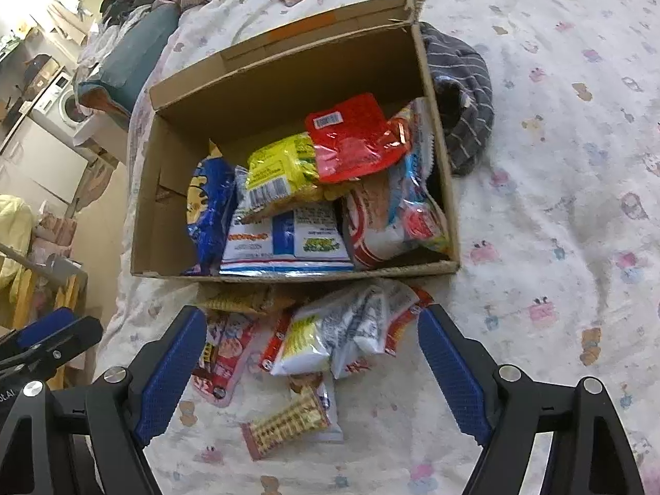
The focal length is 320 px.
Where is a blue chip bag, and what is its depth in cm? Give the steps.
Position in the image: (207, 211)
Opposite edges: (210, 274), (213, 157)
Size in pixels = √((213 - 210)² + (274 - 157)²) = 117 px
Physical size ≈ 9.7 cm
Distance = focal length × physical size / size in pixels = 320 × 9.7 / 117 = 26.5 cm
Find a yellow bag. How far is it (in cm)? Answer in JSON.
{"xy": [283, 175], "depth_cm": 22.8}
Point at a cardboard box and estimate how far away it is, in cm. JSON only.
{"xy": [146, 190], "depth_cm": 29.7}
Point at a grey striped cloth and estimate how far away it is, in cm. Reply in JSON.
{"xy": [462, 97], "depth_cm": 23.7}
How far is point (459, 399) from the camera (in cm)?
7.4
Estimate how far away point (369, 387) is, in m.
0.218
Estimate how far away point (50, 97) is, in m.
1.887
